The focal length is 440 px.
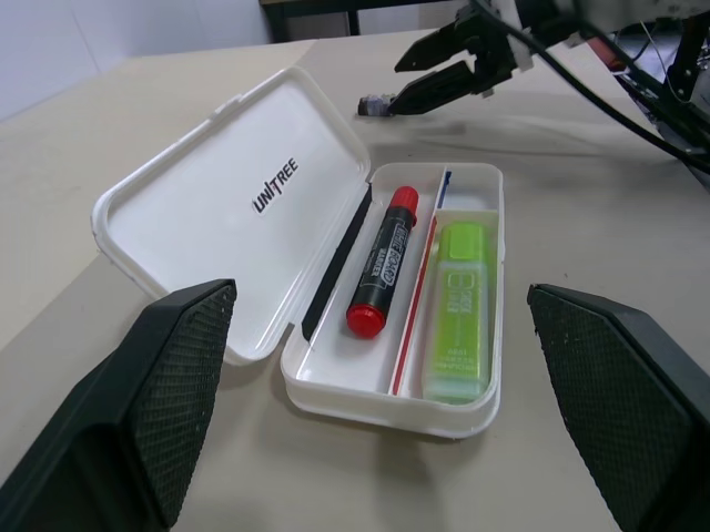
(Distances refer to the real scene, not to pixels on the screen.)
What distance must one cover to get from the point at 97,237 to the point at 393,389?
0.123 metres

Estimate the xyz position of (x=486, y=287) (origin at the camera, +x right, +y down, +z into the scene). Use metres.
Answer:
(0.065, 0.010, 0.216)

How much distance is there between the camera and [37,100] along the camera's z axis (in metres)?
0.609

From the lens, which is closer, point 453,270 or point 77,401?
point 77,401

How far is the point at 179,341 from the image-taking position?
0.071 metres

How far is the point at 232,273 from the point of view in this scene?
0.191 metres

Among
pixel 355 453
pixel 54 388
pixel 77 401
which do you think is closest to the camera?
pixel 77 401

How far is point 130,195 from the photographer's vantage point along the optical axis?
0.164 metres

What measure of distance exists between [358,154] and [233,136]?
0.109 m

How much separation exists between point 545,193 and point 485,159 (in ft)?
0.197

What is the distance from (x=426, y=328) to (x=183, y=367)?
0.152 meters

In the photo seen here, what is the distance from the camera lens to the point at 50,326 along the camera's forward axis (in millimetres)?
253

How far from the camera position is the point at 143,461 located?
0.197 feet

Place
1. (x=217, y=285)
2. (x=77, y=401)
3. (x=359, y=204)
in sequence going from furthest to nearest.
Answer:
(x=359, y=204)
(x=217, y=285)
(x=77, y=401)

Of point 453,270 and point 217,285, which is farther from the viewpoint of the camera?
point 453,270

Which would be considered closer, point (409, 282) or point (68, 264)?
point (409, 282)

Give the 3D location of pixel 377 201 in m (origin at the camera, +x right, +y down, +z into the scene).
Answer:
(0.015, -0.045, 0.297)

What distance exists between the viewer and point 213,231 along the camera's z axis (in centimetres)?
19.1

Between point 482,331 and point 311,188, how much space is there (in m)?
0.129

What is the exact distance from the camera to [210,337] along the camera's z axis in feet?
0.285

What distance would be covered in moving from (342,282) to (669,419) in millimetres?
188

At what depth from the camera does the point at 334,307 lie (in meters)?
0.228

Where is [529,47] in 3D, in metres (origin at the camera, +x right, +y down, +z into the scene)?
(0.115, -0.146, 0.286)
